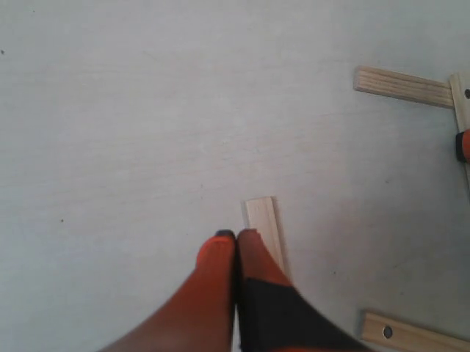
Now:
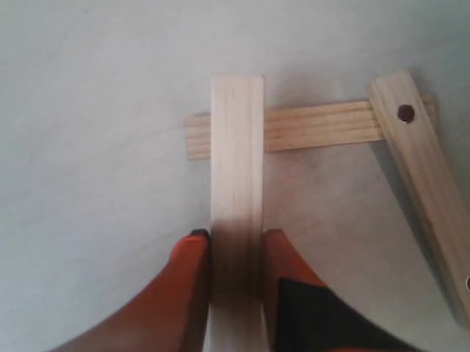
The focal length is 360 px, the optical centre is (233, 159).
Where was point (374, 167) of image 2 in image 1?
[444, 120]
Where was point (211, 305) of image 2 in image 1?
on the gripper
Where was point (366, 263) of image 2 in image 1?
[430, 167]
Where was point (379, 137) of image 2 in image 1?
[451, 104]
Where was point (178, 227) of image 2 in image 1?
[340, 115]
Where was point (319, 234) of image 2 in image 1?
[410, 144]
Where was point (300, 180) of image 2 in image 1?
[406, 113]
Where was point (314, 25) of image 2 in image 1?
[427, 37]
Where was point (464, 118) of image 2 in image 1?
out of view
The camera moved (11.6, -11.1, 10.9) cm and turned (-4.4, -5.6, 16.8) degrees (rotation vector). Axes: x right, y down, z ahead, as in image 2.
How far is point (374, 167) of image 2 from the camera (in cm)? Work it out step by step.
In image 1: (444, 120)
Lens distortion: small
With the camera's turn undone = (444, 120) rotated by (4.4, 5.6, -16.8) degrees = (472, 19)
Disparity in y = 19 - 167 = -148 px
Pixels from centre = 19 - 159 = -140 px
Depth = (focal length * move down - pixels from centre * move ahead) / disparity = (360 * (-11.1) - (-140) * 10.9) / (-148) = (-3996 - (-1526)) / (-148) = -2470 / (-148) = 16.7 cm
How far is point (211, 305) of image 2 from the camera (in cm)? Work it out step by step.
In image 1: it moves with the camera, so can't triangulate
Depth ≈ 7.4 cm
